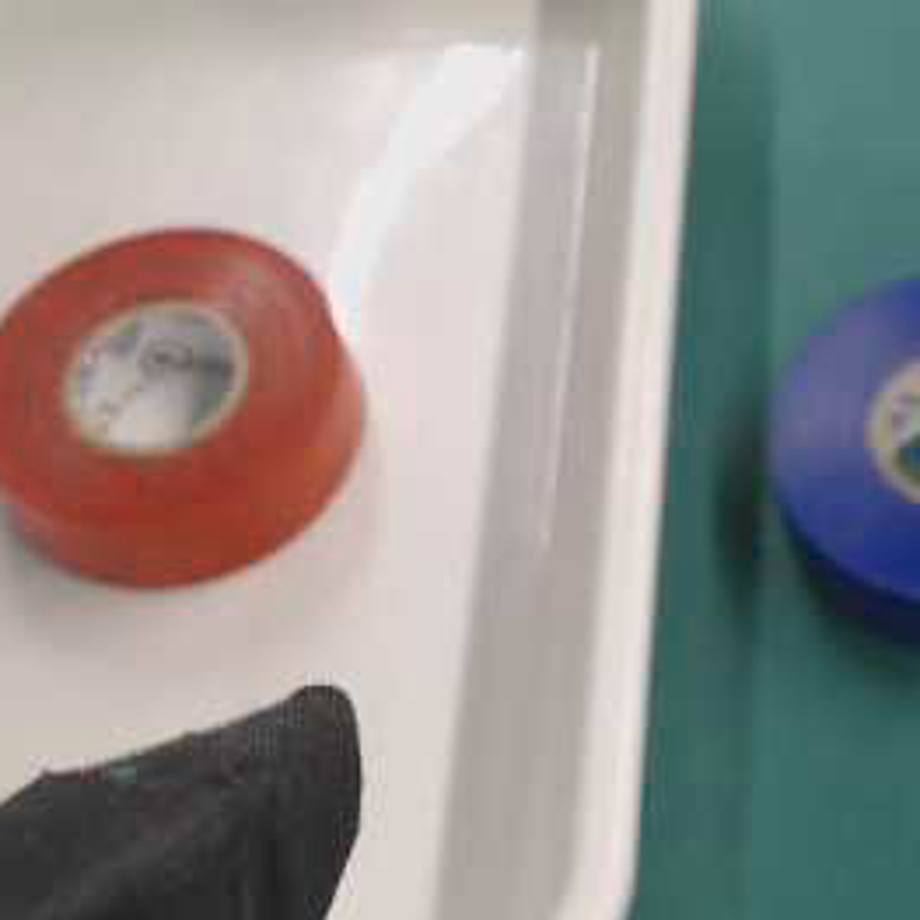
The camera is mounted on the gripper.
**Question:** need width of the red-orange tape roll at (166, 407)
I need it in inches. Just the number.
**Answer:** 2.8

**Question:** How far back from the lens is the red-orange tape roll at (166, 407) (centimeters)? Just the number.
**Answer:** 44.8

